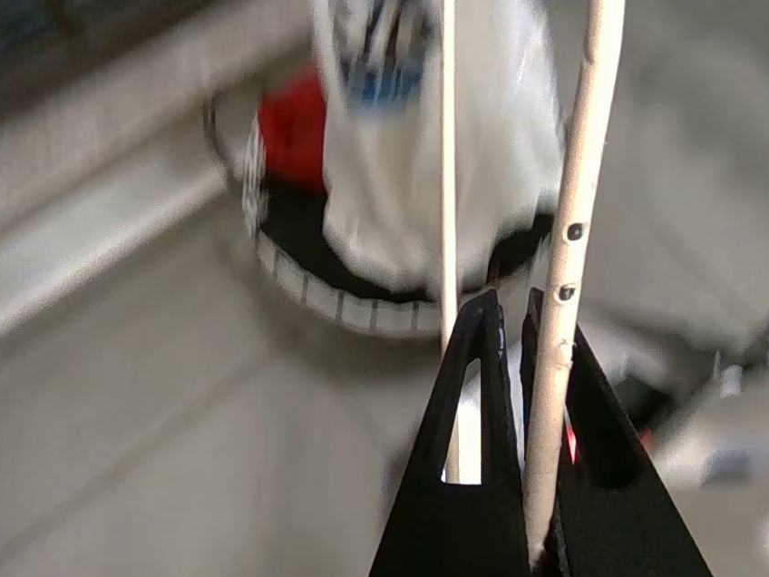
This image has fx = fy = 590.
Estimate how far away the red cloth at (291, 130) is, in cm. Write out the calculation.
Physical size ≈ 11.8 cm
Edge pixels: (291, 182), (292, 81)
Apparent size = √((292 - 291)² + (182 - 81)²) = 101 px
Depth = focal length · physical size / apparent size = 590 · 11.8 / 101 = 68.9 cm
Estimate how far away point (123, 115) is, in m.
0.726
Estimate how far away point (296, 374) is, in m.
0.934
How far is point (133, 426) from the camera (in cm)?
89.3
